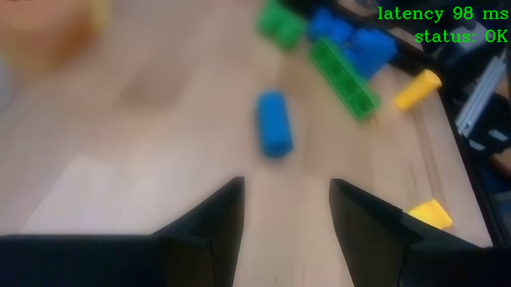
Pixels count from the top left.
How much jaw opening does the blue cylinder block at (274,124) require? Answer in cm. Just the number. 2.9
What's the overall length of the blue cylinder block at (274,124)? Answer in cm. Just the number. 6.9
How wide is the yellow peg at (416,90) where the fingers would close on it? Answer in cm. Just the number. 3.1
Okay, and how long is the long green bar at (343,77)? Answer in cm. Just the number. 12.8
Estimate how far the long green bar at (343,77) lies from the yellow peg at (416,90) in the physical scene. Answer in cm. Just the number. 12.7
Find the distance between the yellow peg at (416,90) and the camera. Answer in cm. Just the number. 38.2
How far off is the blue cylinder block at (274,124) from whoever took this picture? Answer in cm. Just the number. 24.7
